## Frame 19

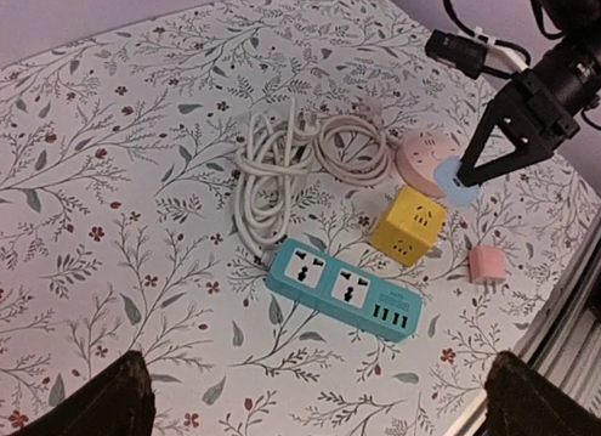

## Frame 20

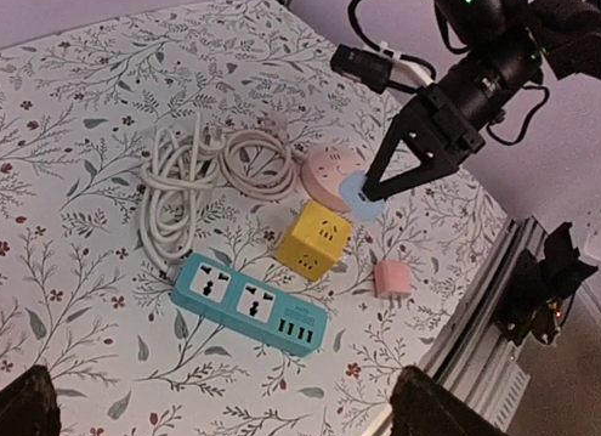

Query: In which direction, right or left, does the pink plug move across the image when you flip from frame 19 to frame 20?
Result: left
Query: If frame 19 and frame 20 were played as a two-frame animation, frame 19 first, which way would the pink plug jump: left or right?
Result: left
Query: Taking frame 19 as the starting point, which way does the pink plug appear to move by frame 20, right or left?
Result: left
